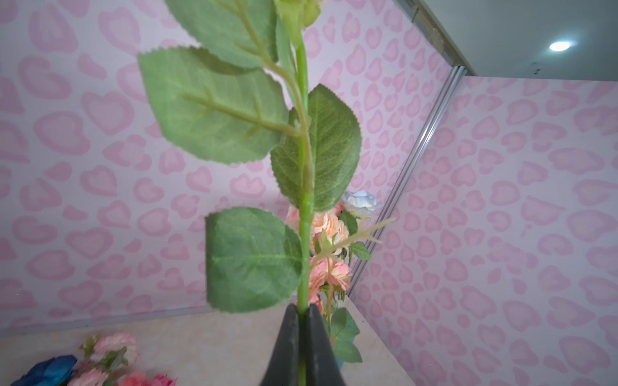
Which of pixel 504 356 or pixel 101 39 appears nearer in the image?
pixel 101 39

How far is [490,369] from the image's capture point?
0.608 m

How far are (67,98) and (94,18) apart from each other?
0.438 feet

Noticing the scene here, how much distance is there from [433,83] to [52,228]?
1104 mm

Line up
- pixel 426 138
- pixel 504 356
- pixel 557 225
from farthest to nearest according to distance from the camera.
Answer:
1. pixel 426 138
2. pixel 504 356
3. pixel 557 225

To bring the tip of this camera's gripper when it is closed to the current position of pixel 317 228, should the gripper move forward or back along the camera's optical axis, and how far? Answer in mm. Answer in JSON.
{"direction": "forward", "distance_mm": 236}

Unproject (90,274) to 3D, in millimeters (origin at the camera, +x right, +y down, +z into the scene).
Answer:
(-475, 173, 488)

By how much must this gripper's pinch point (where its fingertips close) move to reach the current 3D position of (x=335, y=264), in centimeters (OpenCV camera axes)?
(4.7, 4.0, 20.0)

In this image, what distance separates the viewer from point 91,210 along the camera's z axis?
0.445 m

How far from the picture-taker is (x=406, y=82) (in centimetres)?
71.3

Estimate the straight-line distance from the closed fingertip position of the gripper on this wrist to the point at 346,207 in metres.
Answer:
0.367

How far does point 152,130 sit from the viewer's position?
17.53 inches

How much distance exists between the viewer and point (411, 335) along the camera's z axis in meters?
0.783

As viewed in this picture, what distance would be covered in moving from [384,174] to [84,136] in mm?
845

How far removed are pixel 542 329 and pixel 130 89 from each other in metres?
1.067

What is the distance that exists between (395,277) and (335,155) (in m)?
0.922

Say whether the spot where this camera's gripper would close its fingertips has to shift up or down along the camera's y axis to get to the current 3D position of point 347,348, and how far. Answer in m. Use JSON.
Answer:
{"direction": "down", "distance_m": 0.136}

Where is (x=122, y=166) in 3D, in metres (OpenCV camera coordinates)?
(-0.365, -0.050, 0.444)

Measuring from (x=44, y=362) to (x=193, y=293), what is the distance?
28.8 cm

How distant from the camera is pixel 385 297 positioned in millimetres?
884

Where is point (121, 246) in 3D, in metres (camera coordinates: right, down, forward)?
(-0.413, 0.115, 0.497)

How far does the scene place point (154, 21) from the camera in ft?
1.271

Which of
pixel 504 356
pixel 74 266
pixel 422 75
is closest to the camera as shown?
pixel 74 266

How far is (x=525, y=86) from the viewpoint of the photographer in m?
0.639

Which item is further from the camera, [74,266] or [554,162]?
[554,162]

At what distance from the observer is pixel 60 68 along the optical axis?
353mm

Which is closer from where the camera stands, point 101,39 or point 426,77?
point 101,39
